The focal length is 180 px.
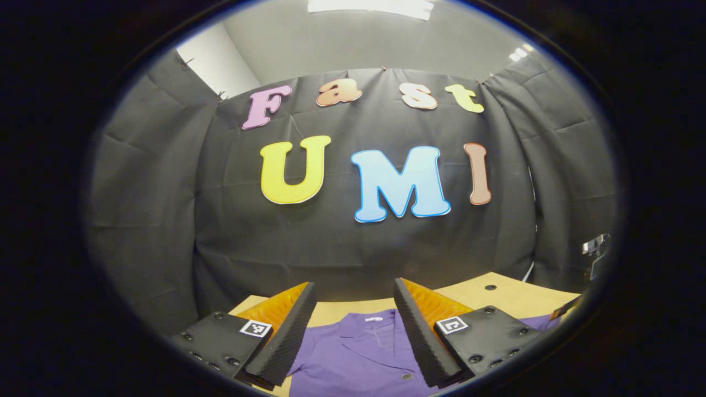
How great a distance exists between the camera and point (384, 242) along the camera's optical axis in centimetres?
66.6

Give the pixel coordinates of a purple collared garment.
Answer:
(359, 353)

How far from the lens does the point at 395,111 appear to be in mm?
776

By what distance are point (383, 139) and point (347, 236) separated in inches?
20.00

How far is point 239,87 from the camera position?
1.557 m

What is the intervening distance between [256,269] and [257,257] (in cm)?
7.4

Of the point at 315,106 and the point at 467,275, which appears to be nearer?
the point at 467,275

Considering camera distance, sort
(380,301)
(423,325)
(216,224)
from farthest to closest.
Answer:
(216,224)
(380,301)
(423,325)

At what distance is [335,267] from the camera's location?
66.7cm

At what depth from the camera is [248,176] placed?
2.583ft

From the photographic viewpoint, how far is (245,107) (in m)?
0.901

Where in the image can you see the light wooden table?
(496, 298)

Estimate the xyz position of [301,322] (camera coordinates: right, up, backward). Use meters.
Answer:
(-0.035, -0.094, -0.090)

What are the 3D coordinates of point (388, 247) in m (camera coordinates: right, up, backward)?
(0.141, -0.205, -0.663)

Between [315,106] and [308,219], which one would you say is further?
[315,106]

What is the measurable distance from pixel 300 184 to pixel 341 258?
0.394 metres

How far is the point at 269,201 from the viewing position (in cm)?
74.2

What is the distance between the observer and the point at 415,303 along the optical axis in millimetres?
97

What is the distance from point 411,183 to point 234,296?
45.13 inches
